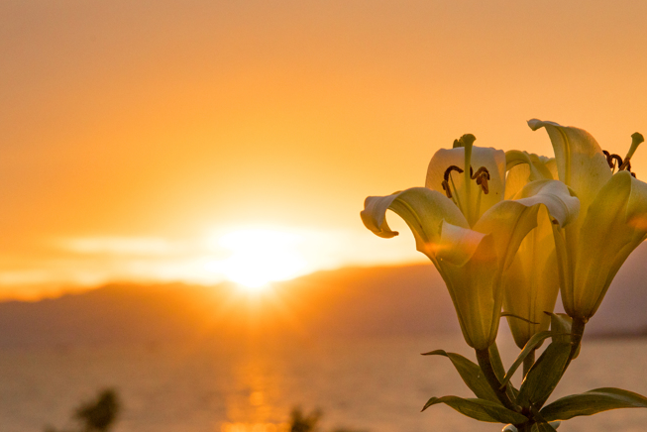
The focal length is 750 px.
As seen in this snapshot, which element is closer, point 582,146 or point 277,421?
point 582,146

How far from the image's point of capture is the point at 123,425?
249 ft

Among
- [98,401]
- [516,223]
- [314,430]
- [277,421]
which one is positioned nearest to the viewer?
[516,223]

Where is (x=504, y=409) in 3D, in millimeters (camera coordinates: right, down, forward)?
(211, 225, 854)

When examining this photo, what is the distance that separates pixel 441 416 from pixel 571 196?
7992cm

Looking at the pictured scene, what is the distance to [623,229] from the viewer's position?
92cm

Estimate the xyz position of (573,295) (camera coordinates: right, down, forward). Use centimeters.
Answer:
(31, 10, 91)

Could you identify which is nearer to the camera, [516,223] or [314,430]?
[516,223]

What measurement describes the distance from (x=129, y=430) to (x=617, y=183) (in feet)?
250

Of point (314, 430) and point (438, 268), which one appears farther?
point (314, 430)

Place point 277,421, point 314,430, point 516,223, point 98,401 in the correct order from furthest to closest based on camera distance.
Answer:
point 277,421 → point 98,401 → point 314,430 → point 516,223

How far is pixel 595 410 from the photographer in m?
0.84

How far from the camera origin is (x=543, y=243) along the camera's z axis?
3.13ft

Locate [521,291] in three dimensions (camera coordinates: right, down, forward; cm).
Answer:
(26, 10, 96)

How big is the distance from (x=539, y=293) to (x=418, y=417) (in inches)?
2954

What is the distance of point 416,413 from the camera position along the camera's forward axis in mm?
72426

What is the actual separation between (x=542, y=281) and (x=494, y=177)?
148 mm

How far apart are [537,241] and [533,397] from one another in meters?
0.20

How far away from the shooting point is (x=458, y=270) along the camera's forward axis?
0.90 meters

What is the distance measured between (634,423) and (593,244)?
72236 millimetres

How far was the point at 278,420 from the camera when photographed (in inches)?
2965

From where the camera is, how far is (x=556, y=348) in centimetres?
86

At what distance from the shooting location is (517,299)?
96 cm
